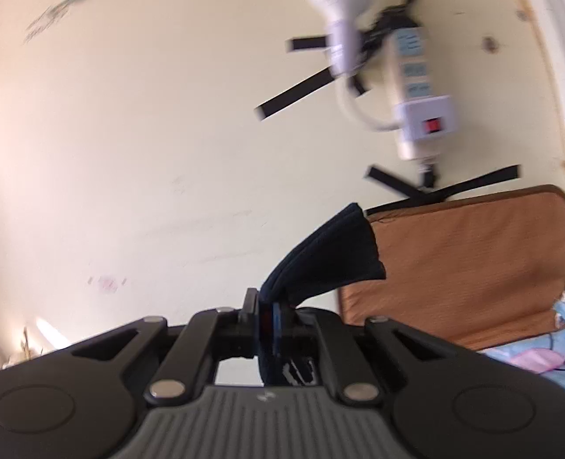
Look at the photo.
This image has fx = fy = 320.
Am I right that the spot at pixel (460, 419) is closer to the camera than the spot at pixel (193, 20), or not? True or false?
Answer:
True.
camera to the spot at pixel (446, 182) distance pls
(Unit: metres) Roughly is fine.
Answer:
0.38 metres.
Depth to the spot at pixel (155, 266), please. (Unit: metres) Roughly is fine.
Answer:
0.47 metres.
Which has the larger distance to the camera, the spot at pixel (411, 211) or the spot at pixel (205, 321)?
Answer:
The spot at pixel (411, 211).
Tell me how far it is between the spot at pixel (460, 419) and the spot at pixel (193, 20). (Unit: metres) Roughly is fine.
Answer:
0.48 metres.
